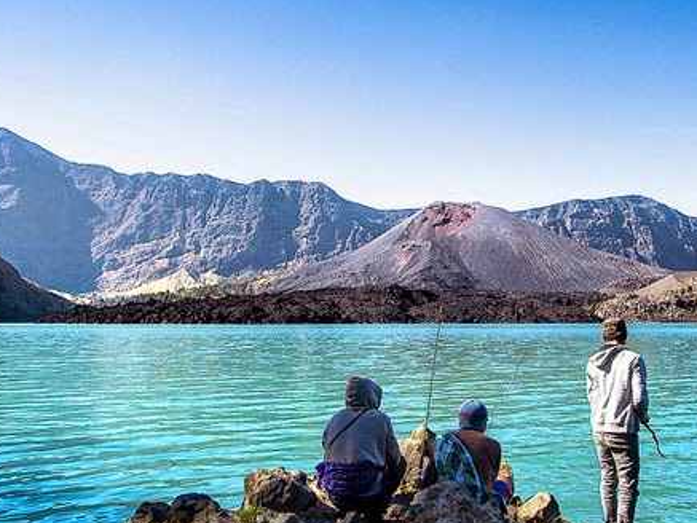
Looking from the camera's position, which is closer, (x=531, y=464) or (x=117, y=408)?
(x=531, y=464)

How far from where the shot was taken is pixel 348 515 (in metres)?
7.59

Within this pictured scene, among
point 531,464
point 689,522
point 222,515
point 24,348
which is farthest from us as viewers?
point 24,348

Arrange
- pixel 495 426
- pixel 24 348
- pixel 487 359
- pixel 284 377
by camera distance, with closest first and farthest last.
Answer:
1. pixel 495 426
2. pixel 284 377
3. pixel 487 359
4. pixel 24 348

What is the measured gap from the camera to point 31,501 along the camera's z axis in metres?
14.3

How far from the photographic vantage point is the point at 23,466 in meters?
17.7

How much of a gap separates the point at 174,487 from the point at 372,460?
25.6 ft

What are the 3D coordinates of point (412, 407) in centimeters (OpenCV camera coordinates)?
(223, 505, 2782)

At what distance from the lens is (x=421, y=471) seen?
9850mm

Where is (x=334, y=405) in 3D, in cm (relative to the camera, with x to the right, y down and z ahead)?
(-44, 496, 2785)

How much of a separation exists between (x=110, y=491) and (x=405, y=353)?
164 ft

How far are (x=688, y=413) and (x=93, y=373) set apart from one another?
3021 cm

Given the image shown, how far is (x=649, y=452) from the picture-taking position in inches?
714

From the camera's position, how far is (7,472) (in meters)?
17.0

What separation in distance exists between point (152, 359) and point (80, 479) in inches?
1603

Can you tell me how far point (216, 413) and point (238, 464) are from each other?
898cm

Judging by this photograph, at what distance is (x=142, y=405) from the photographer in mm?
28870

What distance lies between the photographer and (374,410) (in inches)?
357

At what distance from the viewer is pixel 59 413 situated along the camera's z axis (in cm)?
2695

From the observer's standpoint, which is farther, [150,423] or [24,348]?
[24,348]

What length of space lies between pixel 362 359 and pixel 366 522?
47.3m

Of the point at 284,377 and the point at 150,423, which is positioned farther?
the point at 284,377

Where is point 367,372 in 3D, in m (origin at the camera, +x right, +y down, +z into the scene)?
(1.10, 5.99, 43.67)
